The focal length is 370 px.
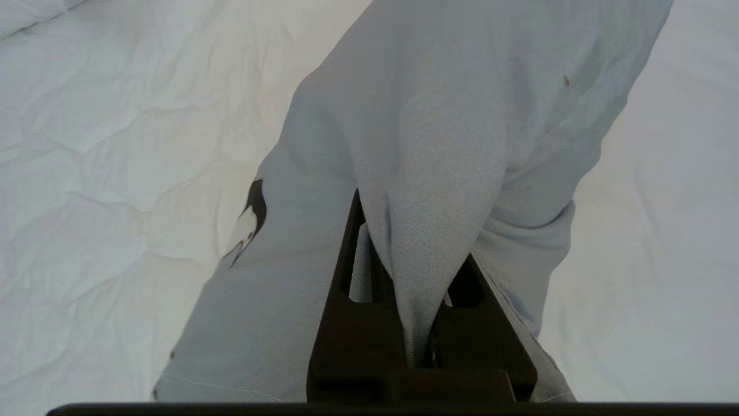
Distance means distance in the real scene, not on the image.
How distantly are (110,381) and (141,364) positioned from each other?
59mm

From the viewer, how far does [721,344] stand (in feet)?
1.371

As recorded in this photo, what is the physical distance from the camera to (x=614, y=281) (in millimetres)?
456

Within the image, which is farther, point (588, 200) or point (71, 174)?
point (71, 174)

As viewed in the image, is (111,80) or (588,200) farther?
(111,80)

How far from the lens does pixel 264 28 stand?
701mm

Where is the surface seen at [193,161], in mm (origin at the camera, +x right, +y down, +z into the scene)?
(-310, -84, 651)

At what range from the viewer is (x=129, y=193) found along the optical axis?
2.176ft

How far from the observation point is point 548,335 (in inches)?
17.72

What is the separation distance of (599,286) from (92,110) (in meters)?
0.936

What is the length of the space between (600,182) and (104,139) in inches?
33.68

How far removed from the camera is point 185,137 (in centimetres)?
67.1

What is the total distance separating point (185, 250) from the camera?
0.603m

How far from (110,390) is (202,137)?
1.403ft

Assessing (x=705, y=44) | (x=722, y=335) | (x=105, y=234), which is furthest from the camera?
(x=105, y=234)

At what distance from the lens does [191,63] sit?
0.718m

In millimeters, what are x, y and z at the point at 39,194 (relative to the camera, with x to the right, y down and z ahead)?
(-635, -29, 708)

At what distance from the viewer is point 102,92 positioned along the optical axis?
2.463ft

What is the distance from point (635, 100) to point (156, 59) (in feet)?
2.762

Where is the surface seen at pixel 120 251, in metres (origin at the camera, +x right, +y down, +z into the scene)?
(-0.426, 0.071, 0.631)

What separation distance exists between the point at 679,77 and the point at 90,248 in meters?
0.959

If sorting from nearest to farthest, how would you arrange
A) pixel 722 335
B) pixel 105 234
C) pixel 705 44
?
pixel 722 335, pixel 705 44, pixel 105 234

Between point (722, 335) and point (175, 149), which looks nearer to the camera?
point (722, 335)
